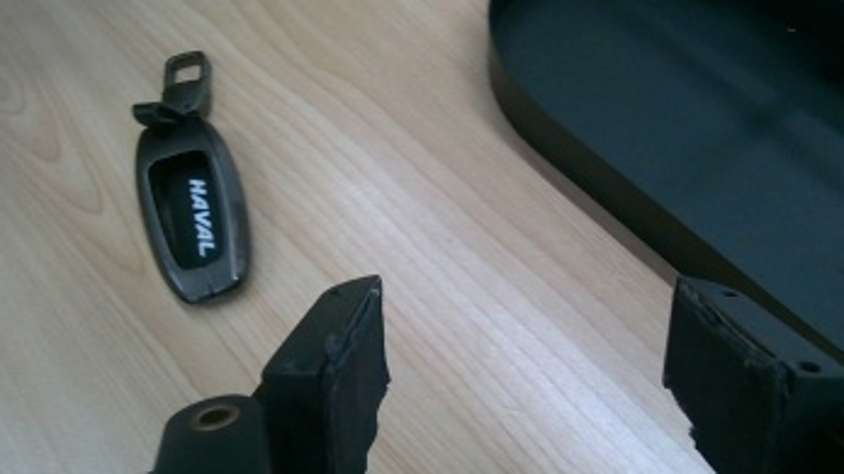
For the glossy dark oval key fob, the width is 39 mm.
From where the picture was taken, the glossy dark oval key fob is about 224 mm away.
